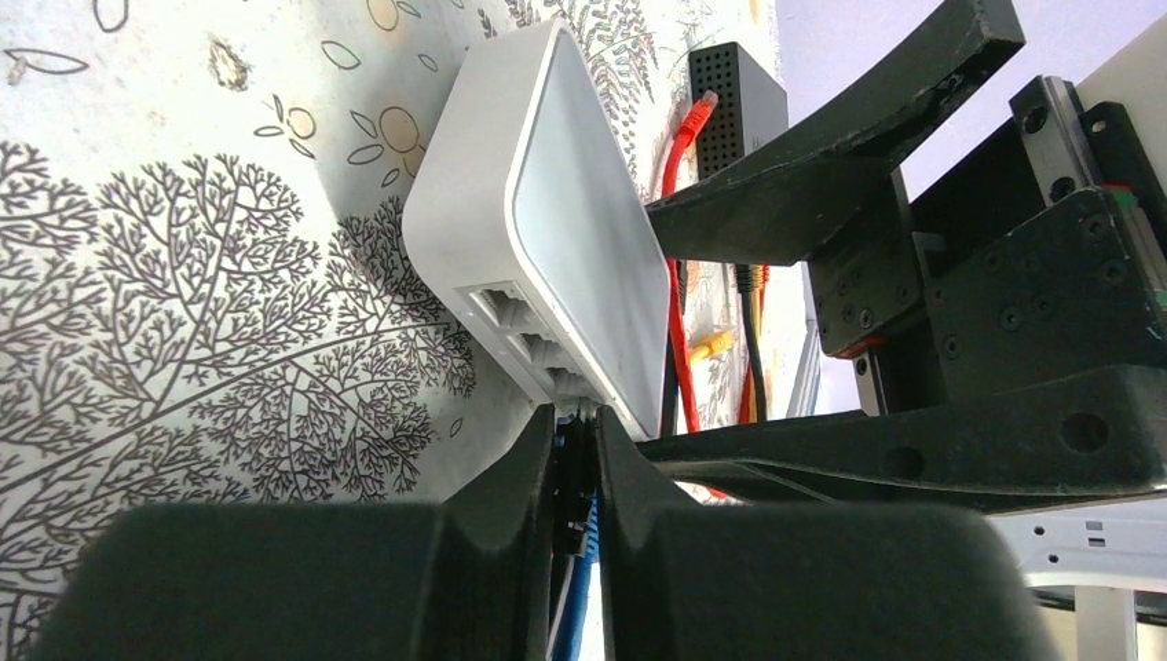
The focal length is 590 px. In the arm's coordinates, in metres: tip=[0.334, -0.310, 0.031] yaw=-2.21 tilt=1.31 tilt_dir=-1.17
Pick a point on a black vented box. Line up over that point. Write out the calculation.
Black vented box: pixel (752, 117)
Spot straight below the gripper: (577, 411)
Gap right in the image ≈ 0.181 m
Gap up in the image ≈ 0.157 m
Image right, in the arm's axes = (cos(yaw), sin(yaw)) = (cos(-2.21), sin(-2.21)) = (-0.597, -0.803)
Image up, in the arm's axes = (-sin(yaw), cos(yaw)) = (0.803, -0.597)
Move = gap right × image right + gap up × image up = 0.181 × (-0.597, -0.803) + 0.157 × (0.803, -0.597) = (0.018, -0.239) m
Target = tip + move = (0.334, -0.310) + (0.018, -0.239) = (0.352, -0.549) m
Length of the move = √(0.018² + (-0.239)²) = 0.240 m
Already lined up (within 0.02 m)? 0.240 ≥ 0.02, so no
